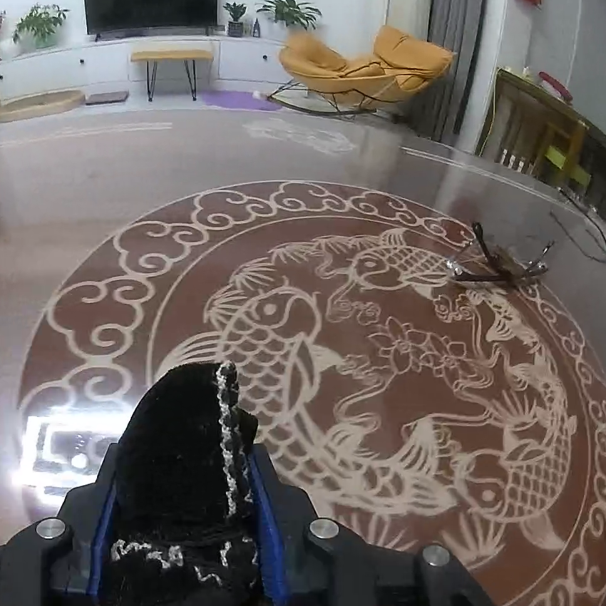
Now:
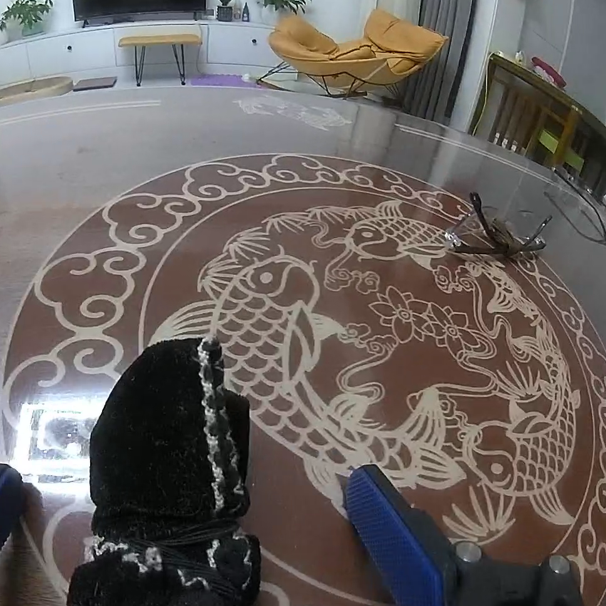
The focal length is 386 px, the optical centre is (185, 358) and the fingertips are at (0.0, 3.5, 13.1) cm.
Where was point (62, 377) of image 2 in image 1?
[74, 403]
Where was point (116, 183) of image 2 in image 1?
[126, 210]
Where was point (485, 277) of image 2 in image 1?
[485, 304]
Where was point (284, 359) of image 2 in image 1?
[284, 390]
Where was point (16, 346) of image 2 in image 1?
[29, 372]
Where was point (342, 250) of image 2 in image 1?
[345, 281]
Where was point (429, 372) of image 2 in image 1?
[425, 402]
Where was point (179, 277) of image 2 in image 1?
[187, 308]
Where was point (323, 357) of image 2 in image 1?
[322, 388]
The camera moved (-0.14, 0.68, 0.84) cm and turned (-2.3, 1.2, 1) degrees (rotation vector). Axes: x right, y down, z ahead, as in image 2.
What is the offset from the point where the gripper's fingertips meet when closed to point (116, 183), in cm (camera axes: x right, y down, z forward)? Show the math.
Match in image 1: (126, 210)
Lens distortion: too large to triangulate
Estimated depth ≈ 25.3 cm
Right of the camera ≈ -4.9 cm
Down from the camera ≈ -12.6 cm
From the fingertips = (right, down, depth) - fingertips = (-4.9, -12.6, 25.3) - (0.0, 3.5, 13.1) = (-4.9, -16.1, 12.2) cm
Between the fingers? no
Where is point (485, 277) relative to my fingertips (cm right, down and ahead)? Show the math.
Match in image 1: (485, 304)
Lens distortion: too large to triangulate
Estimated depth ≈ 20.0 cm
Right of the camera ≈ 20.5 cm
Down from the camera ≈ -5.6 cm
From the fingertips = (right, down, depth) - fingertips = (20.5, -5.6, 20.0) - (0.0, 3.5, 13.1) = (20.5, -9.1, 6.9) cm
Between the fingers? no
